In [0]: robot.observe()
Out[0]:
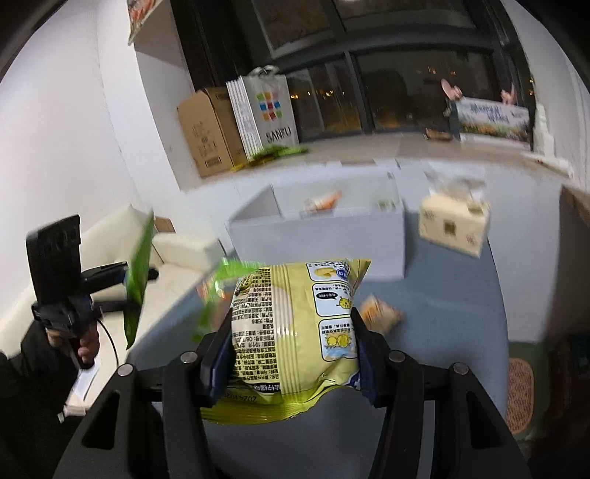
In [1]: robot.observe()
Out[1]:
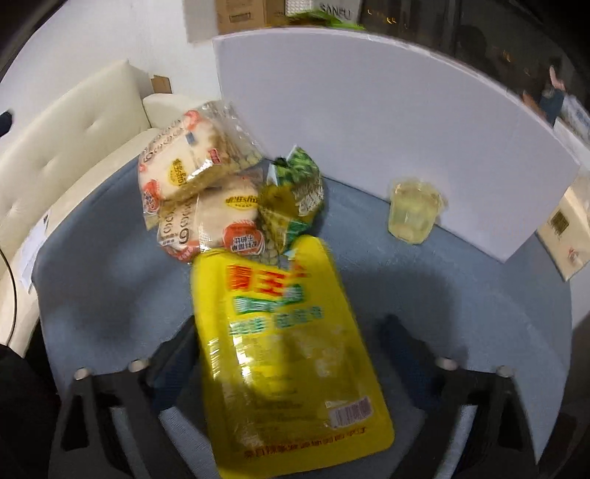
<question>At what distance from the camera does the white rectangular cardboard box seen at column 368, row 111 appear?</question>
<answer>Approximately 11.2 cm.</answer>
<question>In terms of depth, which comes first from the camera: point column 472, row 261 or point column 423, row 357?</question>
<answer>Point column 423, row 357.</answer>
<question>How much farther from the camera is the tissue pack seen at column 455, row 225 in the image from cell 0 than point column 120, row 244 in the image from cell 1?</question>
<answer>16.1 cm.</answer>
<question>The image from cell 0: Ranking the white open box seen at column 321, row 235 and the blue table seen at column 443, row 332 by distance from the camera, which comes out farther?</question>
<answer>The white open box.</answer>
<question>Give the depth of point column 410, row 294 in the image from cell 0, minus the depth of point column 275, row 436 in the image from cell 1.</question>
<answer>22.4 cm.</answer>
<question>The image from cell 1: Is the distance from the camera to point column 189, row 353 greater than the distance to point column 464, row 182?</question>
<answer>No.</answer>
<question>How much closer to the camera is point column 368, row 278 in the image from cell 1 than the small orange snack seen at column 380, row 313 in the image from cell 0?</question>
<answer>13.7 cm.</answer>
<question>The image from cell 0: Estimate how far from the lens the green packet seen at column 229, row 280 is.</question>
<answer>Approximately 33.3 cm.</answer>
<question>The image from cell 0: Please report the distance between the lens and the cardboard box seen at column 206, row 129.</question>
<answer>Approximately 81.4 cm.</answer>
